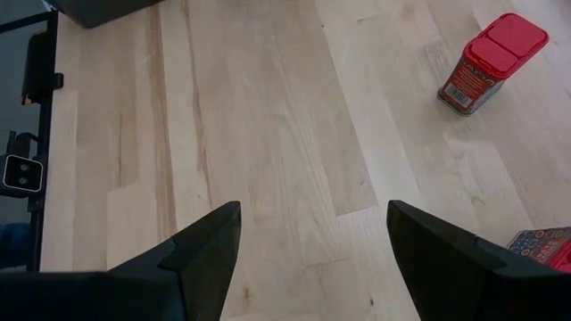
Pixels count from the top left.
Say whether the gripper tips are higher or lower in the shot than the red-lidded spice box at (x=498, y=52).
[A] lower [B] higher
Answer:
A
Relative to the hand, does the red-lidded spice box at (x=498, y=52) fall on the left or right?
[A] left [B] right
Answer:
B
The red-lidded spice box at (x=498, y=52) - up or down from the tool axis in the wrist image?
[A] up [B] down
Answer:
A
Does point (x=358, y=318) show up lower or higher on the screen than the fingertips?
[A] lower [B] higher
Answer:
A
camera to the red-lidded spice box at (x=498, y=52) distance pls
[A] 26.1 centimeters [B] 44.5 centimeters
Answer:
A
